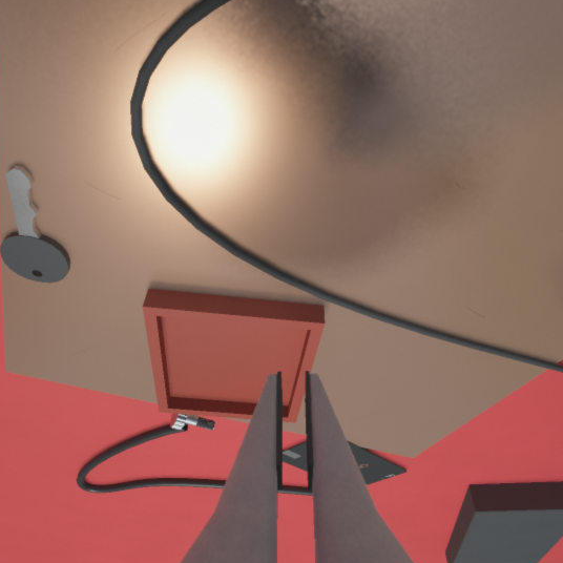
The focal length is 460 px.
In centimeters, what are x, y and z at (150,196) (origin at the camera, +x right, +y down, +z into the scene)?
(-4.7, -3.0, 16.5)

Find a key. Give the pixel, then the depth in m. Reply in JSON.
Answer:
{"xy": [27, 242], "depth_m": 0.178}

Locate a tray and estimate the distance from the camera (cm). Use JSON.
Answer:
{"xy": [228, 352], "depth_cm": 22.8}

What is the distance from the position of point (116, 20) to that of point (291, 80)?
0.163 ft

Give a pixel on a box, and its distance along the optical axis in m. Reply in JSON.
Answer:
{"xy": [511, 525], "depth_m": 0.358}

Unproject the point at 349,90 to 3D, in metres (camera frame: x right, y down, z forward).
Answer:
(0.020, -0.056, 0.135)

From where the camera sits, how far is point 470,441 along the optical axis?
301mm

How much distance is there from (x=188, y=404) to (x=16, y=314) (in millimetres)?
99

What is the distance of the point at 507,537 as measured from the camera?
14.96 inches

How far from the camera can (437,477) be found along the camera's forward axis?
0.34 meters

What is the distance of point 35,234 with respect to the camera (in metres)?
0.18

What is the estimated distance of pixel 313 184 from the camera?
0.16 metres

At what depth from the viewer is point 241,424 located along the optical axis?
0.959 ft

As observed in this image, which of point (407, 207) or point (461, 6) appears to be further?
point (407, 207)

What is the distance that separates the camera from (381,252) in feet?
0.59

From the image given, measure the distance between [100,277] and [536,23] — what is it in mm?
176

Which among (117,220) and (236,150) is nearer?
(236,150)

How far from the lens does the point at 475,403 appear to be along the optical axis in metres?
0.26

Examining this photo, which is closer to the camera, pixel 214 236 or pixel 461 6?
pixel 461 6

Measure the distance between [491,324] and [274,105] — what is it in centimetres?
14.2

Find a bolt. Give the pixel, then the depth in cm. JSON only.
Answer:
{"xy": [191, 419], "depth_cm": 26.7}
